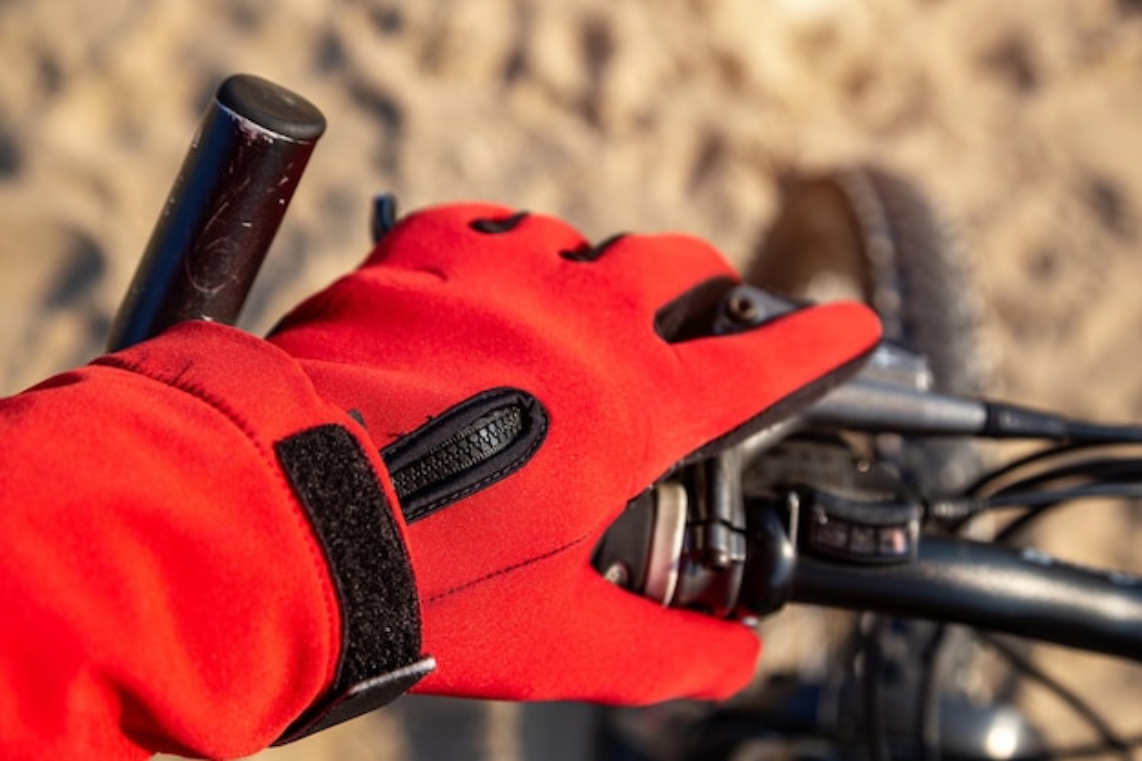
Next: the glove cuff or the spot at (1042,628), which is closer to the camera?
Answer: The glove cuff is closer.
Depth to the black rubber grip end cap, please. Use cm. Round it.
Answer: Maybe 44 cm.
I need to know: is the red glove over 60 cm from the camera? (Y/N)
Answer: N
I want to know how far the spot at (349,499) is from the camera. Use cm. Round it.
Answer: It's about 36 cm away.
